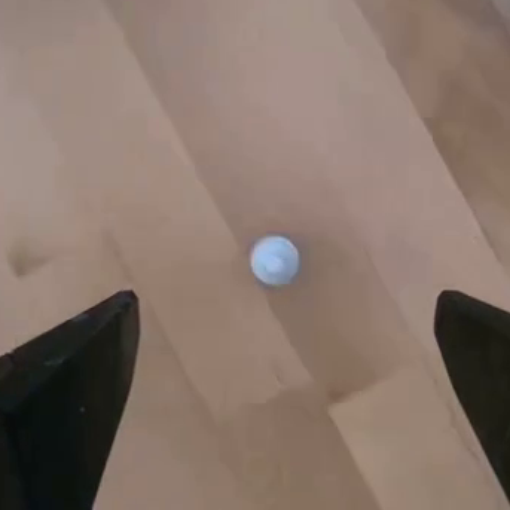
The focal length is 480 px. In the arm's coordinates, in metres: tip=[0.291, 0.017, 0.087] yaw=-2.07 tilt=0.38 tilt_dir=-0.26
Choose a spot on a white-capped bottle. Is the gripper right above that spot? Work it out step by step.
White-capped bottle: pixel (274, 260)
Where the gripper would land: (287, 287)
Error right in the picture: about -0.004 m
Error up in the picture: about 0.012 m
Picture right, in the arm's axes = (cos(yaw), sin(yaw)) = (cos(-2.07), sin(-2.07)) = (-0.479, -0.878)
Picture up, in the arm's axes = (-sin(yaw), cos(yaw)) = (0.878, -0.479)
Move = error right * picture right + error up * picture up = -0.004 * (-0.479, -0.878) + 0.012 * (0.878, -0.479) = (0.012, -0.002) m
New position = tip + move = (0.291, 0.017) + (0.012, -0.002) = (0.303, 0.015) m
Length of the move = sqrt(0.012^2 + (-0.002)^2) = 0.012 m
Lined up (within 0.02 m)? 0.012 < 0.02, so yes
